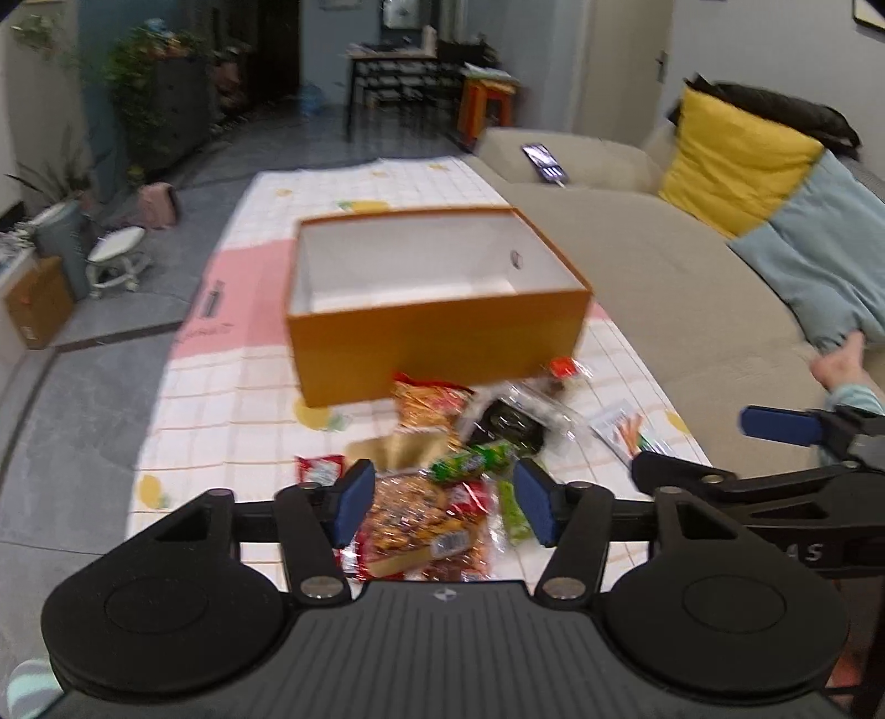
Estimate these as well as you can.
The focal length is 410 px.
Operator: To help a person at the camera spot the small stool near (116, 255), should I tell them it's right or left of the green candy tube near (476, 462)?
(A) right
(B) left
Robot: B
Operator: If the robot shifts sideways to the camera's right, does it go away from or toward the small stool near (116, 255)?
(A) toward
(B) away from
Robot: B
